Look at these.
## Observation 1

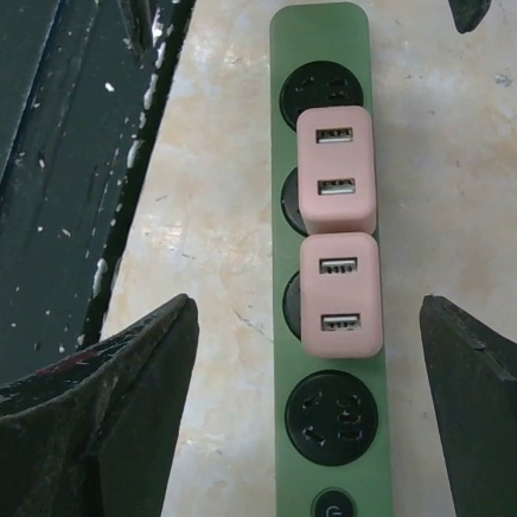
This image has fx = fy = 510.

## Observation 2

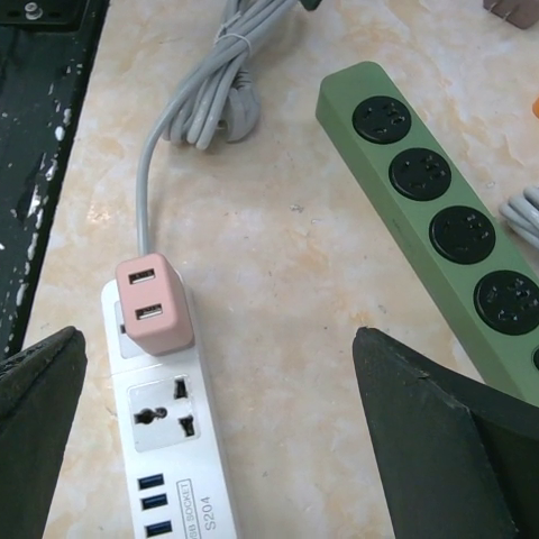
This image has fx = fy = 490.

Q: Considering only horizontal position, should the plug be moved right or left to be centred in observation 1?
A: left
